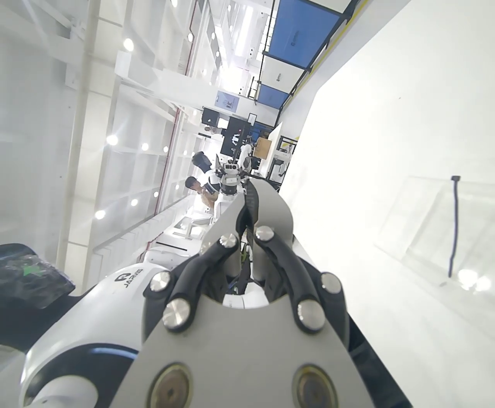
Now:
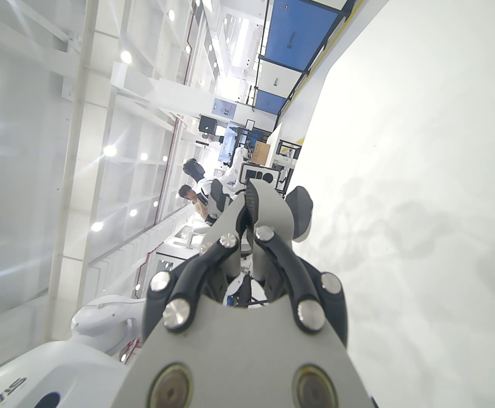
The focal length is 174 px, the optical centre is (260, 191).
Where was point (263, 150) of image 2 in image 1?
[264, 146]
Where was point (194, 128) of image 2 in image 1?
[195, 119]
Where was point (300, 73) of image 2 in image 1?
[302, 70]
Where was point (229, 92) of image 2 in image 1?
[231, 83]
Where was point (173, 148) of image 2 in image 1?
[174, 139]
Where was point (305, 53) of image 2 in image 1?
[307, 54]
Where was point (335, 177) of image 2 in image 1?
[314, 170]
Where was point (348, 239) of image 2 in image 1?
[316, 203]
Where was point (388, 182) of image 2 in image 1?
[333, 173]
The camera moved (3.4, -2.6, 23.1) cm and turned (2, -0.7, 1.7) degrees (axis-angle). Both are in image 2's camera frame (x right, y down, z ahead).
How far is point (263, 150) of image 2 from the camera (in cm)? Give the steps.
Same point in image 1: (264, 146)
Lens distortion: small
With the camera's turn undone = (264, 146) rotated by (-2, 0.7, -1.7) degrees = (265, 152)
Parallax in x = 265 − 263 = 2 px, too small to triangulate
Depth ≈ 188.7 cm
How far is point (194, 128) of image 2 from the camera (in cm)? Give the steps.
Same point in image 1: (195, 119)
Lens distortion: small
With the camera's turn undone = (195, 119) rotated by (-2, 0.7, -1.7) degrees = (196, 128)
Parallax in x = 196 − 194 = 2 px, too small to triangulate
Depth ≈ 480.2 cm
